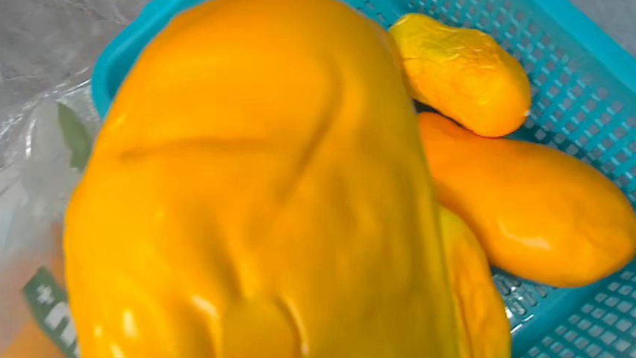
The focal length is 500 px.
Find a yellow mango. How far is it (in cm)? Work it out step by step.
Location: (470, 82)
Edges: (391, 32), (529, 110)
Span in pixels = sqrt((529 - 391)^2 + (110 - 32)^2) = 159 px
Physical span ≈ 10.8 cm
Distance from the camera = focal length * physical span / span in pixels = 500 * 10.8 / 159 = 34.0 cm
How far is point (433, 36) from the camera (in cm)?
34.8
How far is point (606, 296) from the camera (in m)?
0.308
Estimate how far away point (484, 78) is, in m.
0.311
